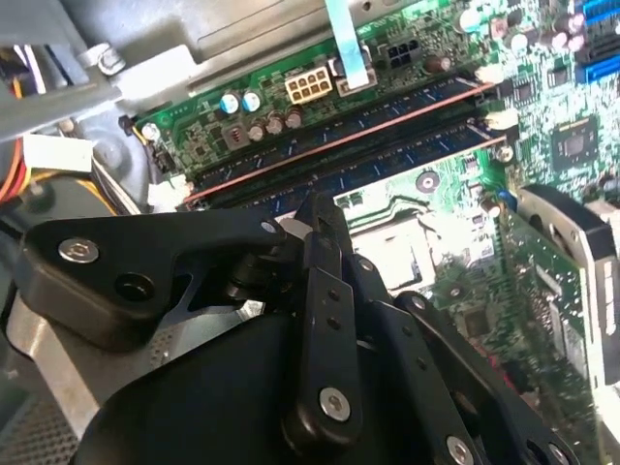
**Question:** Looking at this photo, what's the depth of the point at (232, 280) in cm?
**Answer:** Roughly 10.7 cm

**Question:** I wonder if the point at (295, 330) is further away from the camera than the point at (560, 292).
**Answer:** No

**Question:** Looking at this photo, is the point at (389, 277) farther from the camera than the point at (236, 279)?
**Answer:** Yes

